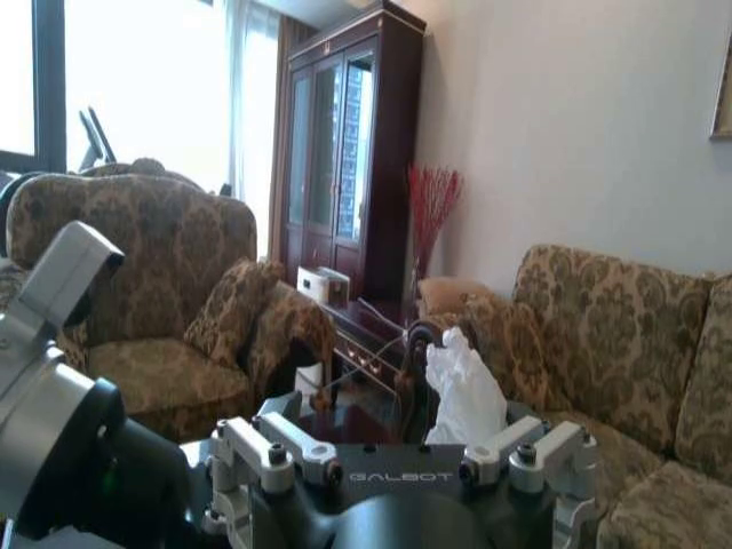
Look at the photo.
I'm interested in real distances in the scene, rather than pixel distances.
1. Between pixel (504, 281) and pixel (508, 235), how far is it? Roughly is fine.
0.2 meters
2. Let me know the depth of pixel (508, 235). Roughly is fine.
2.3 meters
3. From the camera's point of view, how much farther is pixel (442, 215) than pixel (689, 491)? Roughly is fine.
1.5 meters
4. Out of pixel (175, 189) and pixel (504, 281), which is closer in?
pixel (175, 189)
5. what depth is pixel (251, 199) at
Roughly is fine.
3.9 meters
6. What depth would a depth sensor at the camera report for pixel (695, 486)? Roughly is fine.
1.2 meters
